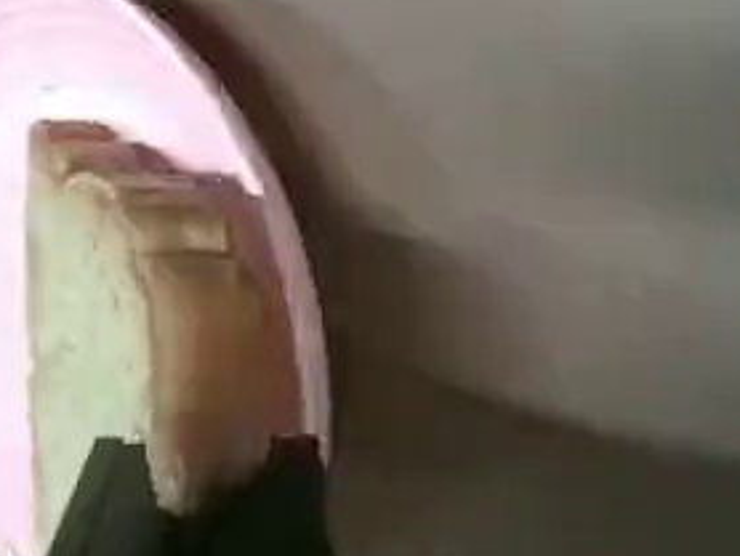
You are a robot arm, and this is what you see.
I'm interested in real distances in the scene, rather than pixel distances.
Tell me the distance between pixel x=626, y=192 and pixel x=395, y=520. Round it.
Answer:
9 centimeters
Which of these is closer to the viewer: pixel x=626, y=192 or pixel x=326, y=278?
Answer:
Pixel x=626, y=192
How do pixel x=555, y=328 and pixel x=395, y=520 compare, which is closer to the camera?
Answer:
Pixel x=555, y=328
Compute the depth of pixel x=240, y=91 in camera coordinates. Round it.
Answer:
24 centimeters
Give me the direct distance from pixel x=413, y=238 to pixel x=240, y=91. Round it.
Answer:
6 centimeters
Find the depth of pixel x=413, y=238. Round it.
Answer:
22 centimeters
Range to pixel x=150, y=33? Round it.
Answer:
21 centimeters
